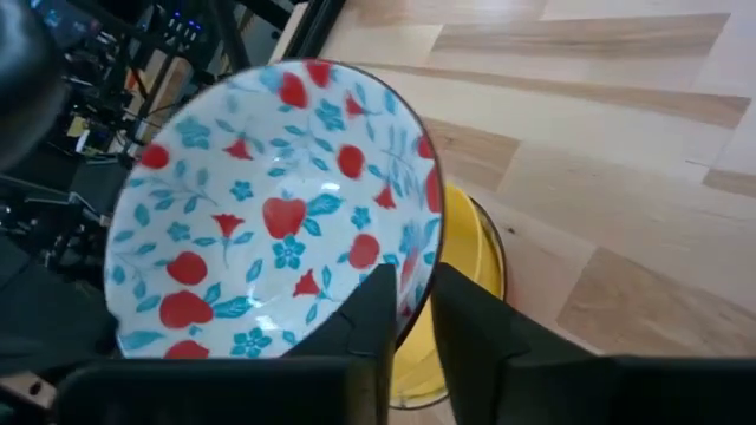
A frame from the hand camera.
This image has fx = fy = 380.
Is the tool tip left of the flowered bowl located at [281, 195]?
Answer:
No
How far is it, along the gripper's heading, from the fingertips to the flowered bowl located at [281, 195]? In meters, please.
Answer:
About 0.061 meters
